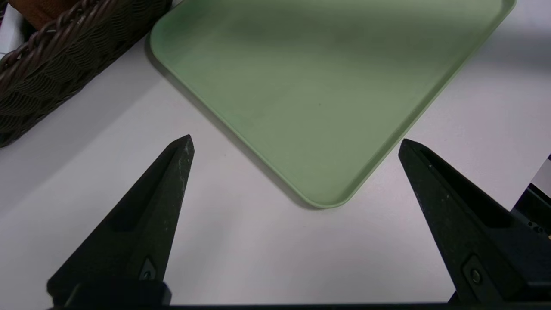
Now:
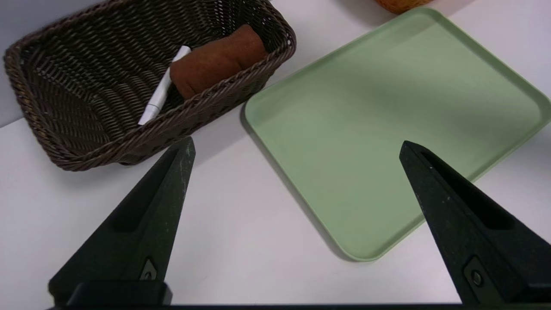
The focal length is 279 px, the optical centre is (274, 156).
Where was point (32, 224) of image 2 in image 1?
out of view
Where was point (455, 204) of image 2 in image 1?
on the gripper
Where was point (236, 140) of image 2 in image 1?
[149, 85]
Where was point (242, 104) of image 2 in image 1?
[146, 36]
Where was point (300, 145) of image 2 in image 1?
[234, 81]
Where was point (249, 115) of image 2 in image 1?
[157, 50]
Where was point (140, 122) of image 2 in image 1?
out of view
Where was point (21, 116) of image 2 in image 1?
out of view
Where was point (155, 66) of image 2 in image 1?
out of view
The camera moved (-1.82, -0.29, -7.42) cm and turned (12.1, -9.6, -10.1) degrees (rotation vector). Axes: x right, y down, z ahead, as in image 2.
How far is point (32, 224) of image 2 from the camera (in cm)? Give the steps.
Match in image 1: out of view, so can't triangulate
Estimated depth ≈ 34.3 cm
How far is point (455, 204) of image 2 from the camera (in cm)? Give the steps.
Match in image 1: it moves with the camera, so can't triangulate
Estimated depth ≈ 8.5 cm
